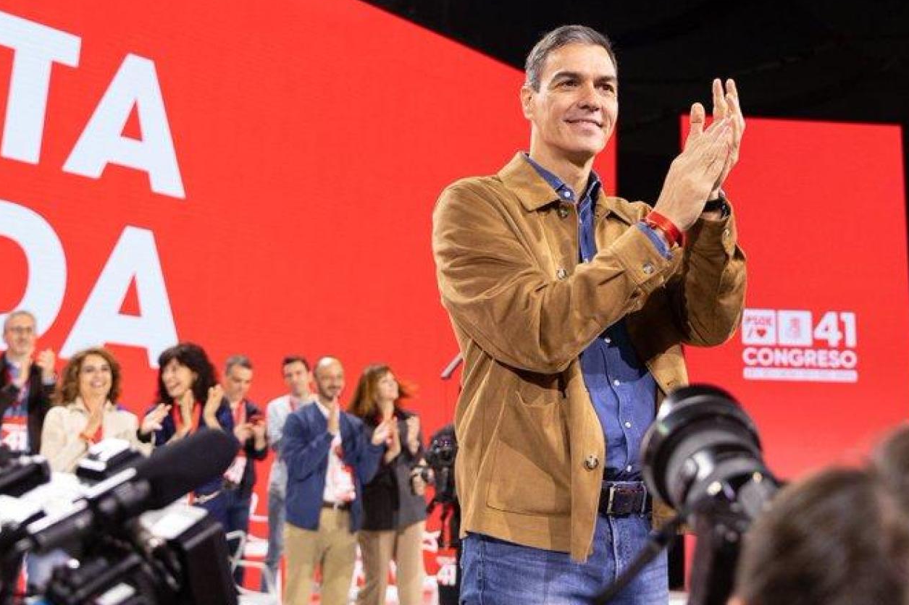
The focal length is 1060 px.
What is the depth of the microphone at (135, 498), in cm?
76.4
